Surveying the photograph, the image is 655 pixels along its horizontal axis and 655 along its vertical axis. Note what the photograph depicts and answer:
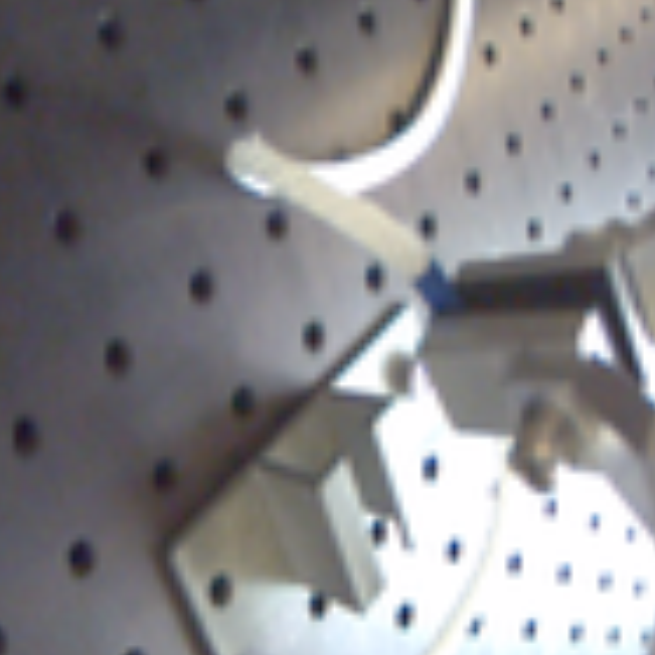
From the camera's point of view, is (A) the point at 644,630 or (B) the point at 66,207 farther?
(A) the point at 644,630

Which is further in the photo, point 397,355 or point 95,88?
point 397,355

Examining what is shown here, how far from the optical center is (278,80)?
0.188 m

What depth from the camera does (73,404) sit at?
0.156 metres

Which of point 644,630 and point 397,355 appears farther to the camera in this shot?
point 644,630

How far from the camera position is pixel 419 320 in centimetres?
22.1

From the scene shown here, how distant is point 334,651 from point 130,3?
14.2cm

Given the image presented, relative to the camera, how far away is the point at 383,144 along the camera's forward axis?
8.30 inches

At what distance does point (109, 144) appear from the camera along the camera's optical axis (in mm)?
159

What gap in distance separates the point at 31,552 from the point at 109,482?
22mm

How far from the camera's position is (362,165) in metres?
0.200

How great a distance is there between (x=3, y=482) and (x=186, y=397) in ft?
0.153

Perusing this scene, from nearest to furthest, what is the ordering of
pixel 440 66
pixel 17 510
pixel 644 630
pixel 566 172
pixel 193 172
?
pixel 17 510, pixel 193 172, pixel 440 66, pixel 566 172, pixel 644 630

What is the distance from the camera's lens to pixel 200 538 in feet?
0.565

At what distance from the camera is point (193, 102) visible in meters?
0.173

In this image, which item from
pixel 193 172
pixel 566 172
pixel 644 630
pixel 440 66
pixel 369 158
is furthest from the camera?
pixel 644 630

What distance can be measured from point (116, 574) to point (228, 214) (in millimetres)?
70

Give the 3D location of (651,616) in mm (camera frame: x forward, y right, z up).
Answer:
(334, 161, -107)

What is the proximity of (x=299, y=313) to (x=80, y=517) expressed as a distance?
6.9cm

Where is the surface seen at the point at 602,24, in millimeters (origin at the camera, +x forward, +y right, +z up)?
(290, 117, 96)

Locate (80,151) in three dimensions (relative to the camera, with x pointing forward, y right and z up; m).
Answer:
(0.155, -0.054, 0.029)

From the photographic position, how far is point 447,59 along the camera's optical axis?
0.224 meters
